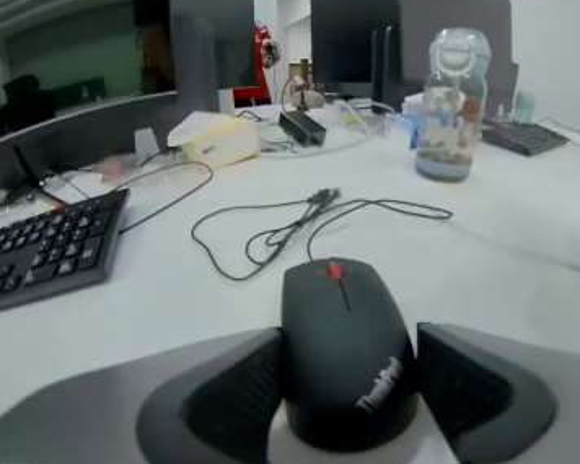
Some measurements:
Prompt: Which of the point at x=486, y=140 or the point at x=517, y=302 is the shorter distance from the camera?
Response: the point at x=517, y=302

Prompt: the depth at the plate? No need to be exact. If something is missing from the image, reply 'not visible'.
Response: not visible

Prompt: Give me the depth of the point at x=530, y=62. No need to be exact.
Response: 92 centimetres

Prompt: Quick one: depth of the black computer mouse? No need to be exact. If something is missing from the image, reply 'not visible'.
Response: 9 centimetres

